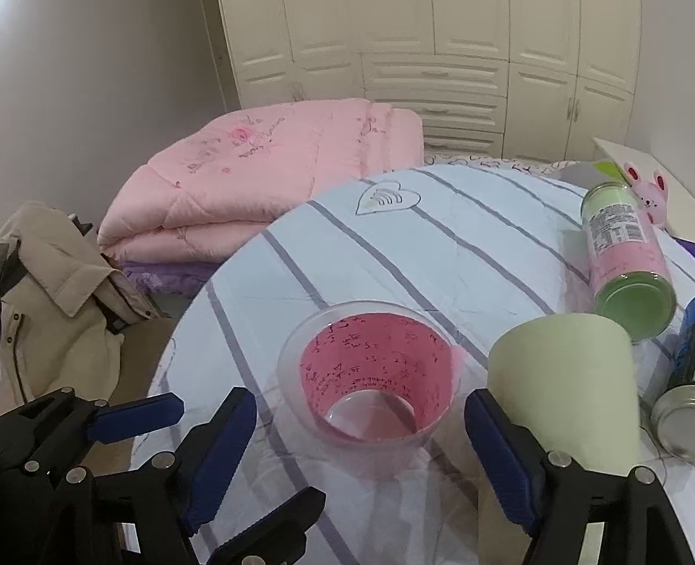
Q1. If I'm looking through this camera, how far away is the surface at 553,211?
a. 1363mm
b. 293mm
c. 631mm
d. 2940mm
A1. b.

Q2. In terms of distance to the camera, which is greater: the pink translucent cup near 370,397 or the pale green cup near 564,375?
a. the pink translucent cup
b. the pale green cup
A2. a.

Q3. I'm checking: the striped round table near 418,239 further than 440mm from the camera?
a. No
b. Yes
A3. a.

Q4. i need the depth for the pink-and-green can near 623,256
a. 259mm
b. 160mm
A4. b.

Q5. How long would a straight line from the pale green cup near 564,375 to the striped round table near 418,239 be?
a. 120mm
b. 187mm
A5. b.

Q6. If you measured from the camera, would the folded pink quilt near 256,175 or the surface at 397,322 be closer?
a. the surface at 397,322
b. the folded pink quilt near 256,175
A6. a.

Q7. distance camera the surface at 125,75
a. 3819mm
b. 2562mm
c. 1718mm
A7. c.

